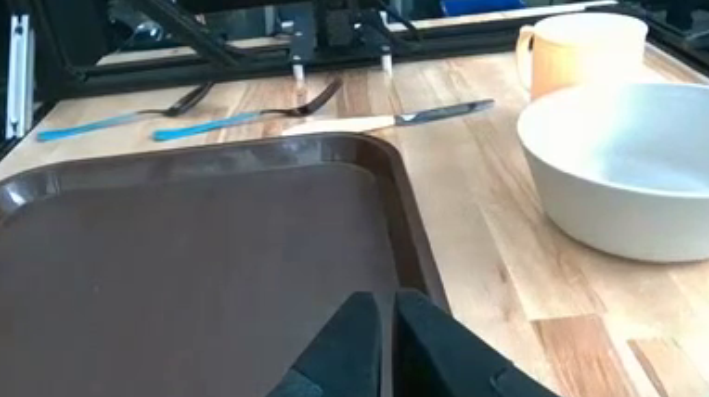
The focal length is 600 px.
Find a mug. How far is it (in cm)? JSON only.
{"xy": [591, 43], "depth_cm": 46.4}
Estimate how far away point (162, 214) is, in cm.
48.1
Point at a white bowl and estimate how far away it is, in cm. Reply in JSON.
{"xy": [669, 162], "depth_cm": 44.0}
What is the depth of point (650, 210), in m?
0.32
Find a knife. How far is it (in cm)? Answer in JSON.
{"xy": [388, 123], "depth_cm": 58.5}
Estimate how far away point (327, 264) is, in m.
0.40
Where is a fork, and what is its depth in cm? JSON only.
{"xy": [301, 110], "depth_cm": 64.0}
